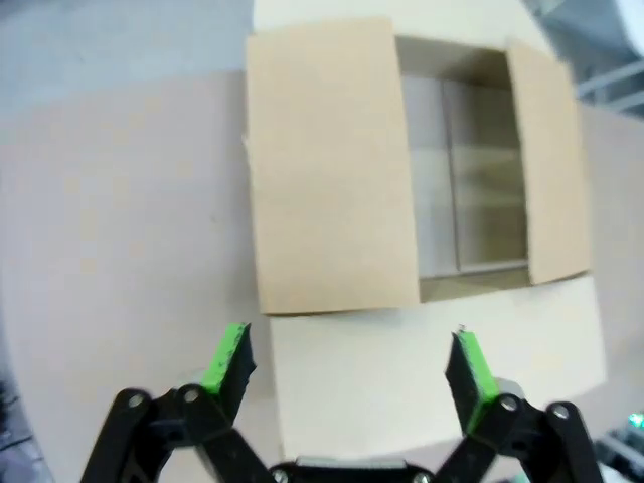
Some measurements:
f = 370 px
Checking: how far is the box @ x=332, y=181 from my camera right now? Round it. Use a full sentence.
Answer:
Along the camera's viewing axis, the box @ x=332, y=181 is 11 inches out.
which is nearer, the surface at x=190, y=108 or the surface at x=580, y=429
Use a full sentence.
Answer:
Looking at the surface at x=190, y=108 and the surface at x=580, y=429, the camera sits closer to the surface at x=580, y=429.
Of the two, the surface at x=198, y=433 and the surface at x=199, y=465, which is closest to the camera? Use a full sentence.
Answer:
Between the surface at x=198, y=433 and the surface at x=199, y=465, the one more in the foreground is the surface at x=198, y=433.
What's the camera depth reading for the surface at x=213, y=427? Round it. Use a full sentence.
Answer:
In this image, the depth of the surface at x=213, y=427 is roughly 3 inches.
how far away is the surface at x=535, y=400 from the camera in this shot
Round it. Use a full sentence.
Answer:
The camera depth at the surface at x=535, y=400 is 11 inches.
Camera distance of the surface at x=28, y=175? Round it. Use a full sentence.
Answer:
The camera depth at the surface at x=28, y=175 is 14 inches.
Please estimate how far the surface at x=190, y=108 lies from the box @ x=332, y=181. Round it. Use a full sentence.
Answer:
The 3D distance between the surface at x=190, y=108 and the box @ x=332, y=181 comes to 8 inches.
